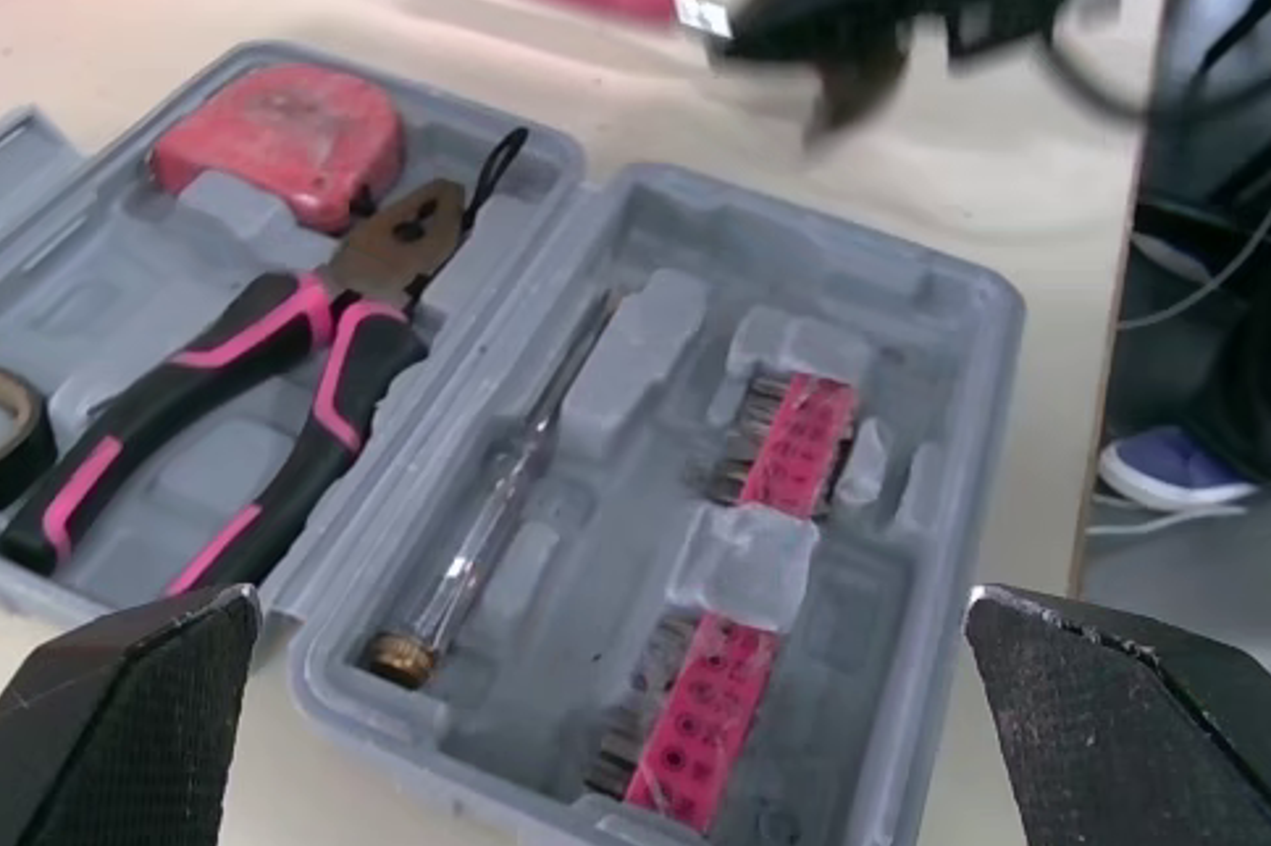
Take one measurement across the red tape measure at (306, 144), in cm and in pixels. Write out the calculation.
True span ≈ 6.3 cm
Edges: (187, 114), (398, 168)
Span in pixels = √((398 − 187)² + (168 − 114)²) = 218 px
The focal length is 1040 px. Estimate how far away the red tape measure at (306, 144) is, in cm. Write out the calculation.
Distance from the camera = focal length × true span ÷ span in pixels = 1040 × 6.3 ÷ 218 = 30.1 cm
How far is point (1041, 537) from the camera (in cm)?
25.7
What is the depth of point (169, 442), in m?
0.241
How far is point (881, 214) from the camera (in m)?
0.328
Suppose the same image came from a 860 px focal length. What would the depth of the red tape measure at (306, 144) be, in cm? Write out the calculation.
Distance from the camera = focal length × true span ÷ span in pixels = 860 × 6.3 ÷ 218 = 24.9 cm
